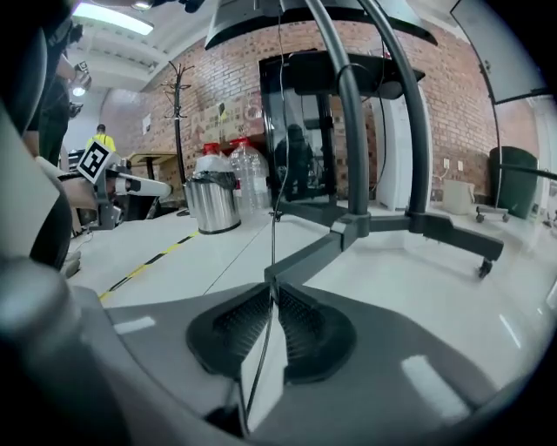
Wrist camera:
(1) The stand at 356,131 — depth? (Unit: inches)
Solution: 9.7 inches
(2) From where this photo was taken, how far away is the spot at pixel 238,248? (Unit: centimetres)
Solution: 46.7 centimetres
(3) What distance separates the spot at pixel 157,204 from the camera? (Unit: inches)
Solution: 53.2 inches
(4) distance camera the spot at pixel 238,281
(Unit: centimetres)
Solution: 30.9 centimetres
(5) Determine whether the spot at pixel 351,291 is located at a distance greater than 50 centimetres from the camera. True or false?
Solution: False
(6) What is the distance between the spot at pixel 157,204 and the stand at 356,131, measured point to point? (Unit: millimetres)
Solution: 2050 millimetres
